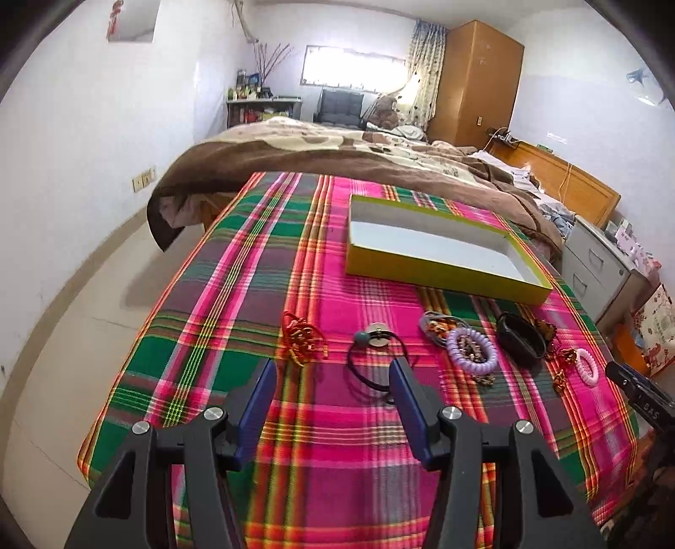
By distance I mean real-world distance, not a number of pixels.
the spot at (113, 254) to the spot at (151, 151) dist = 71.0 centimetres
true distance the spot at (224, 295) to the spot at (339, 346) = 11.0 centimetres
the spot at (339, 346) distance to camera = 19.3 centimetres
